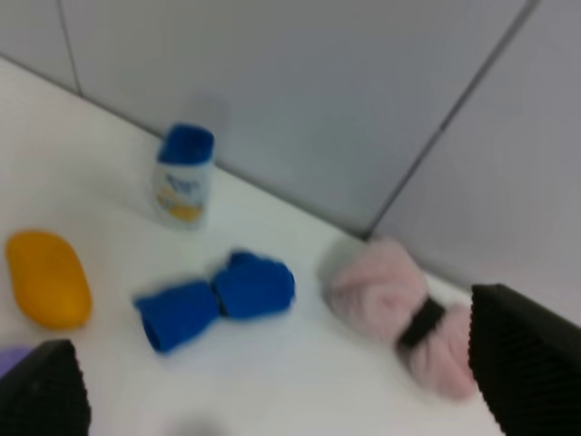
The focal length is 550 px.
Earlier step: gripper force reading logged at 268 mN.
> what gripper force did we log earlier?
The logged gripper force was 268 mN.
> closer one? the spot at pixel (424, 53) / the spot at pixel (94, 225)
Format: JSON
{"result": "spot at pixel (424, 53)"}
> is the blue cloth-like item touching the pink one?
No, there's a clear gap between them.
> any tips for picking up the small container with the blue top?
grip the sides gently, keep it upright
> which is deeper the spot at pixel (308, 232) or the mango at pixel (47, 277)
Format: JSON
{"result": "spot at pixel (308, 232)"}
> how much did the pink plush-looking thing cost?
can't tell from a photo
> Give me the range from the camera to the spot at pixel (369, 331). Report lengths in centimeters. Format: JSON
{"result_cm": 55.2}
